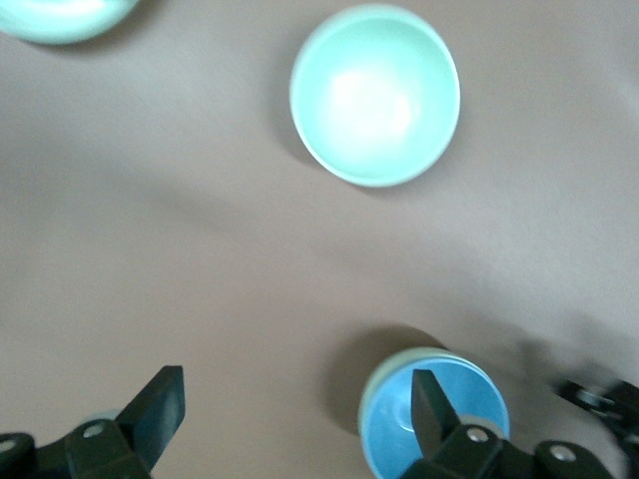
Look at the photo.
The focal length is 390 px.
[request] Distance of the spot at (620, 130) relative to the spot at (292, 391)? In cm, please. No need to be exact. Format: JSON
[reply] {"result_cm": 42}
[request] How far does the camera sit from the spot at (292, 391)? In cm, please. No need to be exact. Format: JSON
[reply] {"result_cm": 41}
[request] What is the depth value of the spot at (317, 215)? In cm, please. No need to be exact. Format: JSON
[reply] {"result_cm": 38}
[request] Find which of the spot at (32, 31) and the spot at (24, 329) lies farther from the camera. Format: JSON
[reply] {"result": "spot at (24, 329)"}
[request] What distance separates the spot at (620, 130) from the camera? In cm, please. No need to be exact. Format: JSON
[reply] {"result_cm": 37}
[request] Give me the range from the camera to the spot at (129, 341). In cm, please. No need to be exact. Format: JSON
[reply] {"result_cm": 40}
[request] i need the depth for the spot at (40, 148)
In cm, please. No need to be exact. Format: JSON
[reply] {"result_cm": 36}
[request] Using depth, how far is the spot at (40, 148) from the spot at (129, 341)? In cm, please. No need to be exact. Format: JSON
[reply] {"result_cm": 21}
